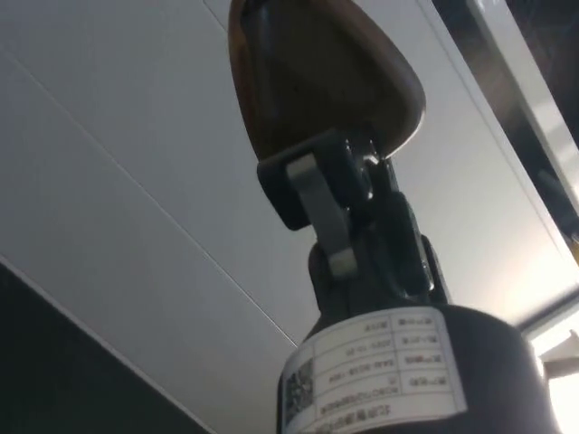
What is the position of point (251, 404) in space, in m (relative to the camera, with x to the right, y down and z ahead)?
(-0.148, 0.652, 2.021)

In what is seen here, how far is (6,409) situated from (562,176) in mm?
2263

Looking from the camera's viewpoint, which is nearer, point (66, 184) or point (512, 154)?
point (66, 184)

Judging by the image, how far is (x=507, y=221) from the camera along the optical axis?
173.3cm

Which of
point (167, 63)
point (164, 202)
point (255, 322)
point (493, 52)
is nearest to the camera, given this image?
point (167, 63)

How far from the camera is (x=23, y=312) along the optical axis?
64.81 inches

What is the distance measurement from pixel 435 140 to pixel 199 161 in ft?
2.18

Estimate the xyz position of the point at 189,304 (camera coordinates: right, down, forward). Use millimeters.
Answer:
(-323, 246, 1744)

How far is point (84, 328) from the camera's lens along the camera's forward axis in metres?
1.72

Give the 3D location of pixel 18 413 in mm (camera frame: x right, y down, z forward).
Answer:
(-822, 564, 1670)

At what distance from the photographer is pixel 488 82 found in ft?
7.86

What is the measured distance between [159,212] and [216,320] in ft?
1.45

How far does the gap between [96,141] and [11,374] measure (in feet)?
2.53

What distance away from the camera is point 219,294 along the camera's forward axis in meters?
1.74

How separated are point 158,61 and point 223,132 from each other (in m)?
0.23

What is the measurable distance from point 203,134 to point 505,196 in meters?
0.93

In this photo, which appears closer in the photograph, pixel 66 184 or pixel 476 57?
pixel 66 184

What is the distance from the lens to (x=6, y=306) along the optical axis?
1620 mm

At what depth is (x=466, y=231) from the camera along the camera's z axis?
5.672ft

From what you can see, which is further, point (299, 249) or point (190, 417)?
point (190, 417)

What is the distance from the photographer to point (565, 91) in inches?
133.56

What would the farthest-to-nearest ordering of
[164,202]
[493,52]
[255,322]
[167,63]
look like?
[493,52]
[255,322]
[164,202]
[167,63]

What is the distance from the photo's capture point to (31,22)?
1244 mm
